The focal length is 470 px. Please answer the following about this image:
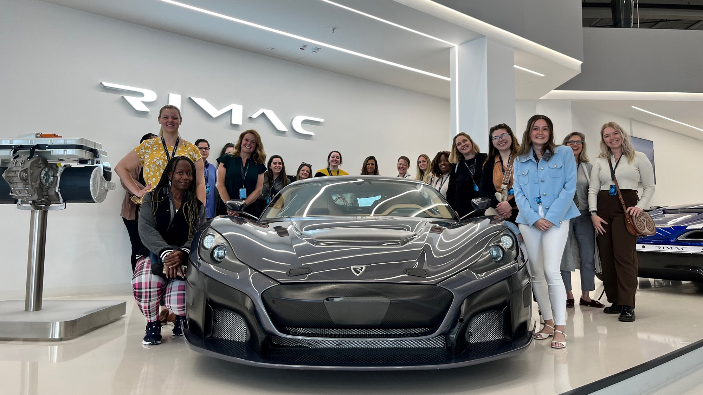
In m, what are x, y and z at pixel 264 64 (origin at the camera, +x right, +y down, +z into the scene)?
(-1.33, -2.02, 7.09)

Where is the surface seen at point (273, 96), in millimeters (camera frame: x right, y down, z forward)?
(-1200, -1560, 7172)

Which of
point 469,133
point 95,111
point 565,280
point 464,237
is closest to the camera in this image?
point 464,237

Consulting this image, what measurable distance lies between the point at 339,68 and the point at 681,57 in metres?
7.20

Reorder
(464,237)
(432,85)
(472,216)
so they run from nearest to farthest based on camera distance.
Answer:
1. (464,237)
2. (472,216)
3. (432,85)

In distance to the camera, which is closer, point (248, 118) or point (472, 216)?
point (472, 216)

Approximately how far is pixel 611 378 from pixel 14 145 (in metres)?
3.84

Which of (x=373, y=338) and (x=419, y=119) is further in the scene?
(x=419, y=119)

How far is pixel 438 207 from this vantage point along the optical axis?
3.13m

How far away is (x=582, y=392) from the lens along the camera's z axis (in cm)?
201

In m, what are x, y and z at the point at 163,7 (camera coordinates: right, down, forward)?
(-2.20, -2.22, 5.44)

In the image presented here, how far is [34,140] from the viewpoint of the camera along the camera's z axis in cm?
315

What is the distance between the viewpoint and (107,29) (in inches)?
223

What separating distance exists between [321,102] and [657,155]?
31.4ft

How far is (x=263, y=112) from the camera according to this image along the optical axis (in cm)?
701

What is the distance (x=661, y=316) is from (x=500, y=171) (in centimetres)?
186

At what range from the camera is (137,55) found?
5891 mm

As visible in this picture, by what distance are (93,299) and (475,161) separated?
3.86 meters

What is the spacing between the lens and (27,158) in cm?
309

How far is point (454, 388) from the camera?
209cm

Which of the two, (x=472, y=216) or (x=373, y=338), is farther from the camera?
(x=472, y=216)

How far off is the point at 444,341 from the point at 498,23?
5.62 meters

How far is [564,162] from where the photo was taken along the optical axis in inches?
118
